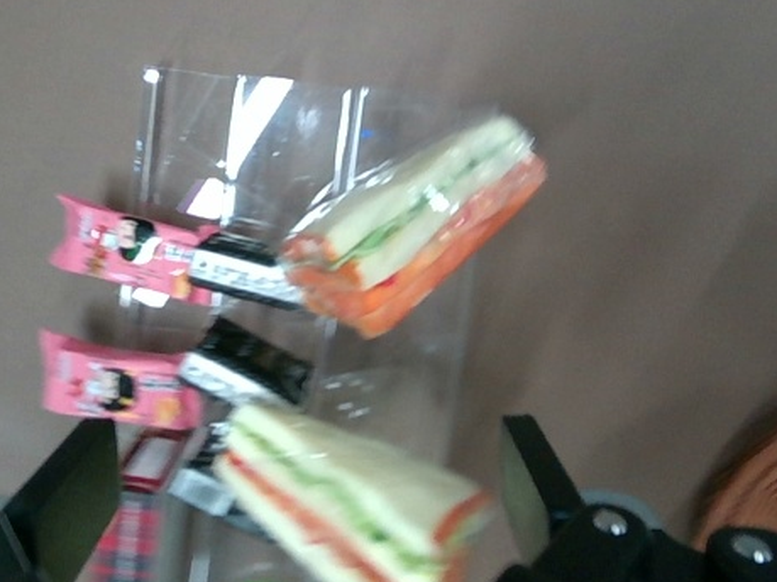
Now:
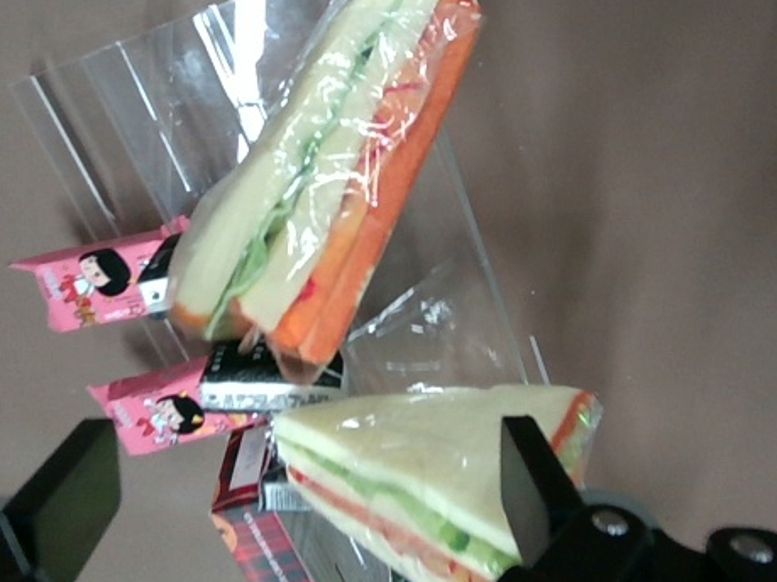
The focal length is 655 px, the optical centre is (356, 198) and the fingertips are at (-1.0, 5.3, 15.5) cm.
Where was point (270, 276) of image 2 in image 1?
[378, 258]
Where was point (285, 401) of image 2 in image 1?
[249, 399]
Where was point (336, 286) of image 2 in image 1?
[405, 289]
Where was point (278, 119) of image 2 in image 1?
[409, 172]
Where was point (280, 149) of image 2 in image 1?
[409, 188]
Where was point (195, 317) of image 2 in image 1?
[331, 253]
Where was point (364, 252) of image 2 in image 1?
[429, 279]
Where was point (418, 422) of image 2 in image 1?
[364, 449]
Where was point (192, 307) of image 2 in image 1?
[332, 245]
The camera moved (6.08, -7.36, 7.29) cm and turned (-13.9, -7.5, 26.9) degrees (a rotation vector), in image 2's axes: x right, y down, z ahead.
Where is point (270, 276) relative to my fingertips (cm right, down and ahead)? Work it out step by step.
Same point in image 1: (378, 258)
Lens distortion: small
With the camera's turn undone = (378, 258) rotated by (13.9, 7.5, -26.9) degrees = (451, 66)
Disparity in y = 66 - 276 = -210 px
Pixels from centre = 66 - 198 = -132 px
Depth = (focal length · move down - pixels from centre · move ahead) / disparity = (655 · (-7.36) - (-132) · 7.29) / (-210) = (-4820.8 - (-962.28)) / (-210) = -3858.52 / (-210) = 18.4 cm
Right of the camera = (x - centre x) · depth / focal length = (270 - 356) · 18.4 / 655 = -2.4 cm
Down from the camera = (y - centre y) · depth / focal length = (276 - 198) · 18.4 / 655 = 2.2 cm
Offset = (right, down, depth) - fingertips = (-2.4, 2.2, 18.4) - (-1.0, 5.3, 15.5) = (-1.4, -3.1, 2.9) cm
Would closing now pinch that exact spot? no
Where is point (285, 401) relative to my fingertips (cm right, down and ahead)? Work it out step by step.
Same point in image 1: (249, 399)
Lens distortion: small
With the camera's turn undone = (249, 399) rotated by (13.9, 7.5, -26.9) degrees = (397, 244)
Disparity in y = 244 - 401 = -157 px
Pixels from centre = 244 - 198 = 46 px
Depth = (focal length · move down - pixels from centre · move ahead) / disparity = (655 · (-7.36) - 46 · 7.29) / (-157) = (-4820.8 - 335.34) / (-157) = -5156.14 / (-157) = 32.8 cm
Right of the camera = (x - centre x) · depth / focal length = (285 - 356) · 32.8 / 655 = -3.6 cm
Down from the camera = (y - centre y) · depth / focal length = (401 - 198) · 32.8 / 655 = 10.2 cm
Offset = (right, down, depth) - fingertips = (-3.6, 10.2, 32.8) - (-1.0, 5.3, 15.5) = (-2.6, 4.9, 17.3) cm
Would closing now pinch that exact spot? no
